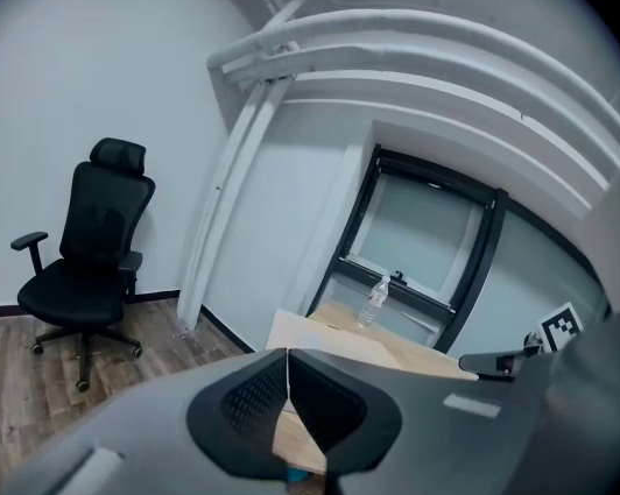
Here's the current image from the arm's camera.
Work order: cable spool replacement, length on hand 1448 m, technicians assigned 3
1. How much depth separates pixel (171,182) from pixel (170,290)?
24.8cm
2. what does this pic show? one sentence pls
A tilted wide-angle view past a gripper of a room with pale walls, a wood-look floor, a desk chair and a table by a window.
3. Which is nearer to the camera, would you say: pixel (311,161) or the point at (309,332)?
The point at (309,332)
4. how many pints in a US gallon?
8 pints
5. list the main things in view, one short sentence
There's an office chair, a plastic bottle, a wooden table, a window, white pipes and a black-and-white marker.
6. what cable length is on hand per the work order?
The length on hand is 1448 m.
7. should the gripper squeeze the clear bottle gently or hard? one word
Gently
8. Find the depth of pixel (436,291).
106.1cm
